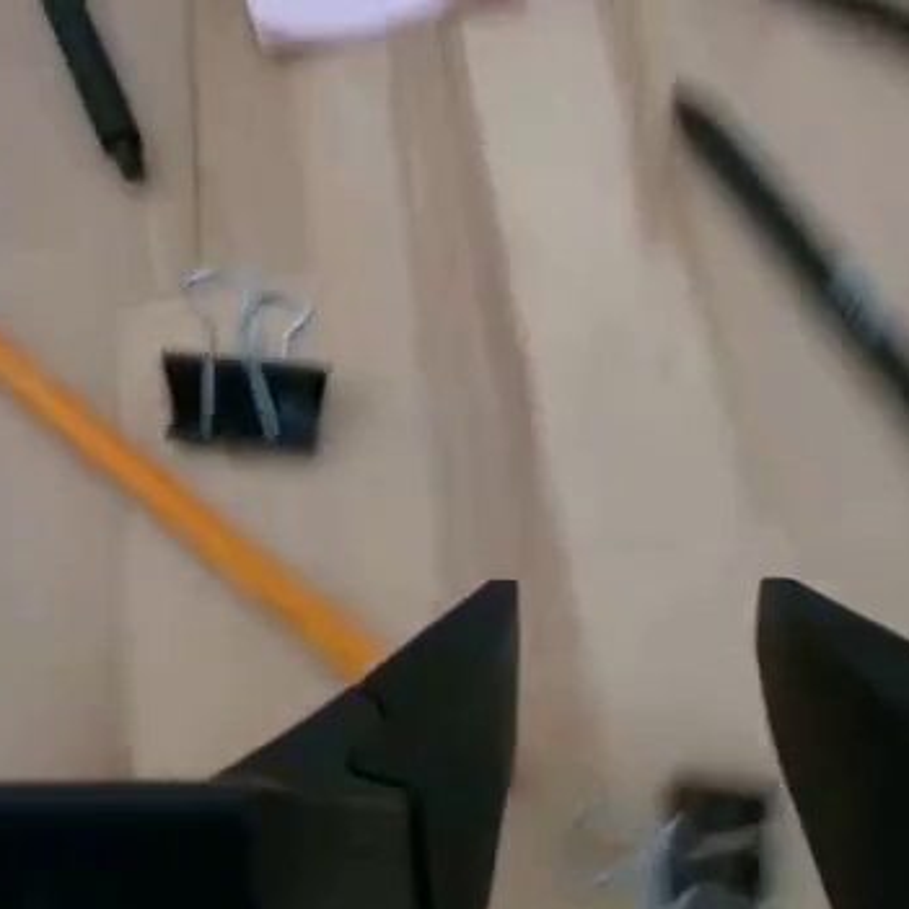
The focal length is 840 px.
Q: The orange pencil near (x=138, y=467), left of the hand or right of it?
A: Left, judging by the image.
Q: hmm, the clip near (x=669, y=855)... left of my hand or right?
A: Looks like right.
Q: How far does the arm still need to advance before the fingertips are even with the orange pencil near (x=138, y=467)? (in meters) A rough figure will do.
A: About 0.07 m.
Q: How far ahead of your fingertips is the clip near (x=669, y=855), counting only the way the gripper faces? (in meters) A rough figure will do.
A: Still 0.03 m.
Q: As viewed from the wrist camera, by how much is the clip near (x=669, y=855) above or below the gripper's line? (in meters) A rough figure will do.
A: Go 0.07 m down.
